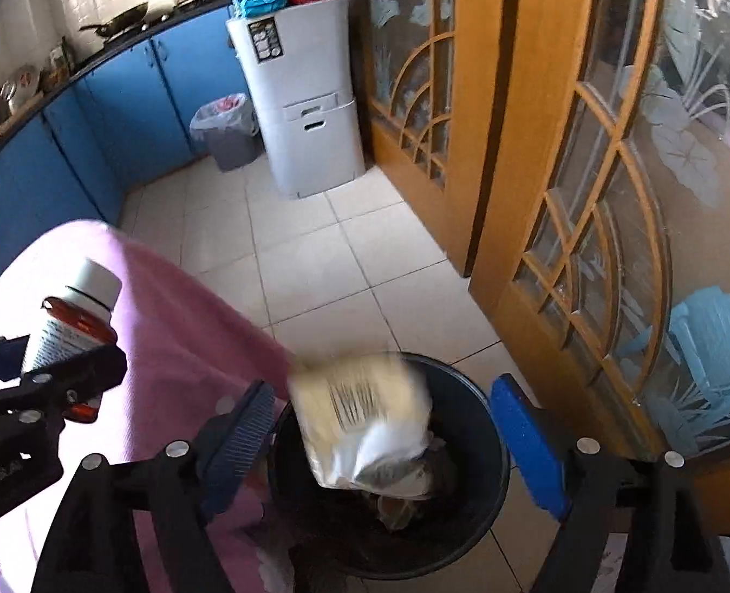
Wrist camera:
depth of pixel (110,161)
About 119.8 cm
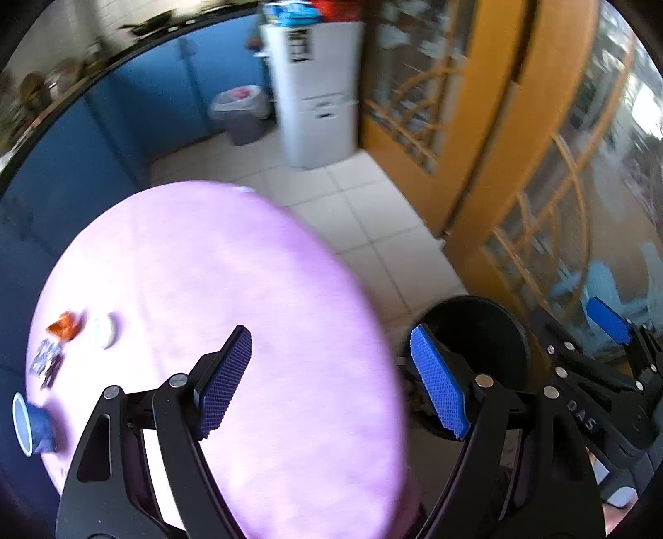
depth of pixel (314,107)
About 87.0 cm
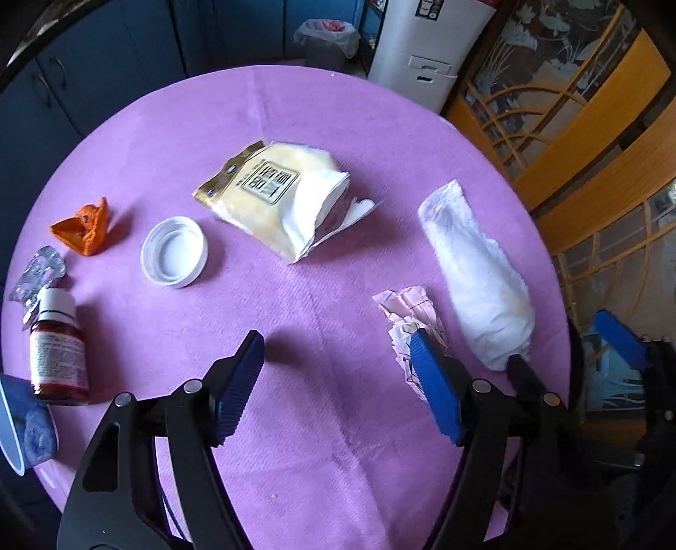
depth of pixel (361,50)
About 97.3 cm
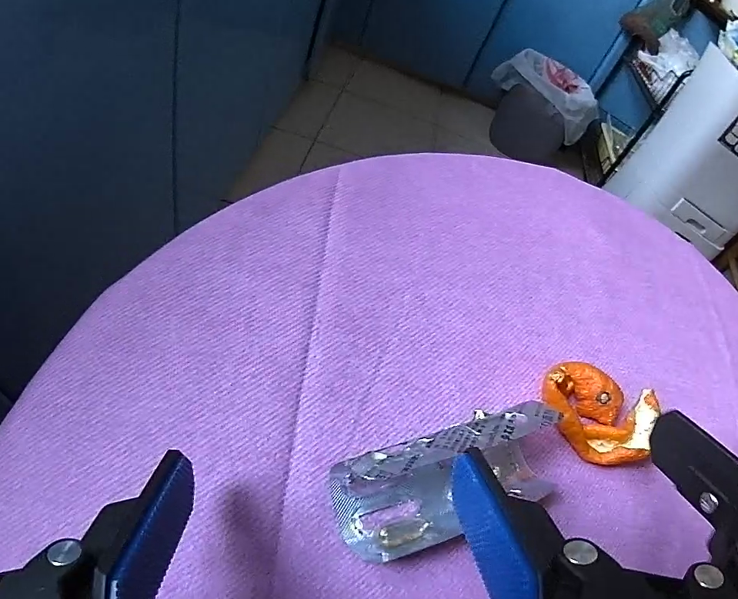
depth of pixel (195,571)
About 10.5 cm
